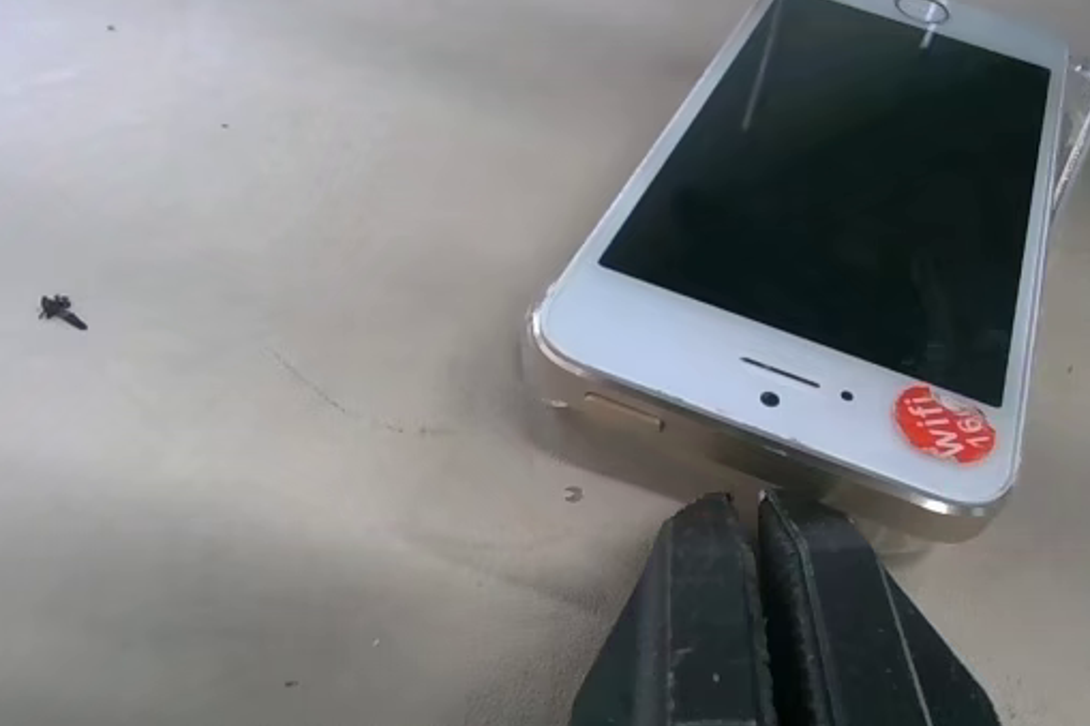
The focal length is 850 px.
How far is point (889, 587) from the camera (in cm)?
7.9
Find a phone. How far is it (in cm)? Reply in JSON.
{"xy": [801, 300], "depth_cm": 10.9}
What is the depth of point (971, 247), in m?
0.119
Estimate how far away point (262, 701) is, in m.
0.083
